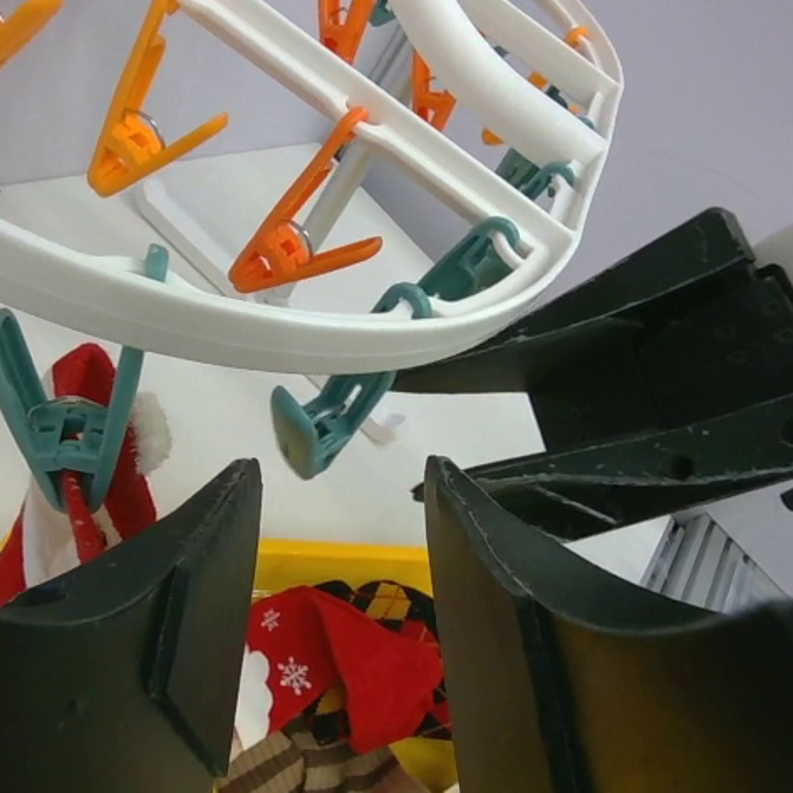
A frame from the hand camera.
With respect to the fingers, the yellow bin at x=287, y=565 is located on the left.
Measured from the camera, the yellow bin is 46.9 cm away.
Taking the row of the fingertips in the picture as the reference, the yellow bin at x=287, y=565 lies below it.
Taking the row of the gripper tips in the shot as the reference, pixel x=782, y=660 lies below it.
